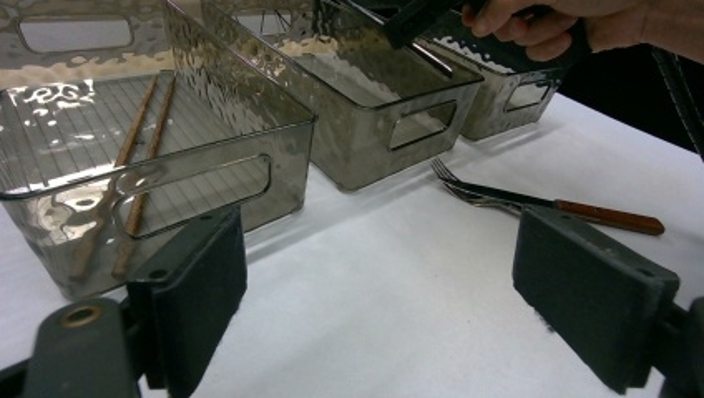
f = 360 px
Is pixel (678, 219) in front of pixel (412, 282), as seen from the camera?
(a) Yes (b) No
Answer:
b
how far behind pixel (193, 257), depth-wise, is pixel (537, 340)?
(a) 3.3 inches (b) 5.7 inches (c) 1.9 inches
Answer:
b
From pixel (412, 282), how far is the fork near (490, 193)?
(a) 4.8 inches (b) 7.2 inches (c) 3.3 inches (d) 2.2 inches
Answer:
a
